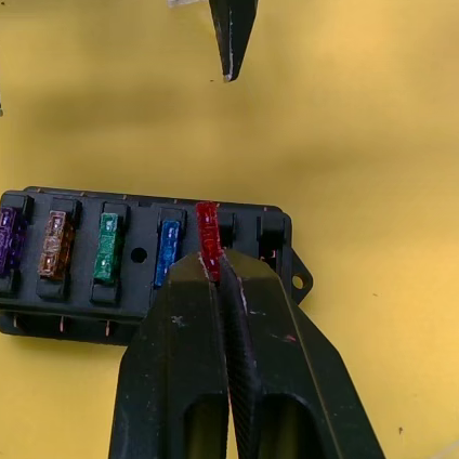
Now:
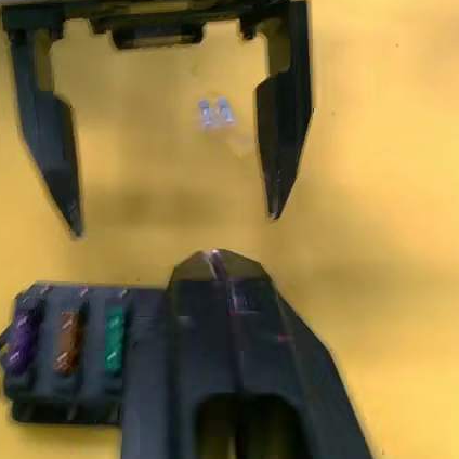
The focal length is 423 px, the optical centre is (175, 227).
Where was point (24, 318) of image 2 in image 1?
moved
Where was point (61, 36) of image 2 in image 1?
out of view
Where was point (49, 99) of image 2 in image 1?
out of view
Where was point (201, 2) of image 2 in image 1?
out of view
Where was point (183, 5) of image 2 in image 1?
out of view
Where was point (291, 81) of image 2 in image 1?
out of view
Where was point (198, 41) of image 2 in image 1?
out of view
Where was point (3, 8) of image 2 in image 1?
out of view
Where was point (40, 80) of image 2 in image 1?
out of view
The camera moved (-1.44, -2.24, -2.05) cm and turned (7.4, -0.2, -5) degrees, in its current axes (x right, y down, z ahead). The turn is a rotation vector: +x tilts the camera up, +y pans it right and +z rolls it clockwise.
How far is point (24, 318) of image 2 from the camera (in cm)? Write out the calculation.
In image 1: it moved, so can't triangulate
Estimated depth ≈ 14.5 cm
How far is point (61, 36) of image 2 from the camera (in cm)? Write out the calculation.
In image 1: out of view, so can't triangulate
Estimated depth ≈ 14.0 cm
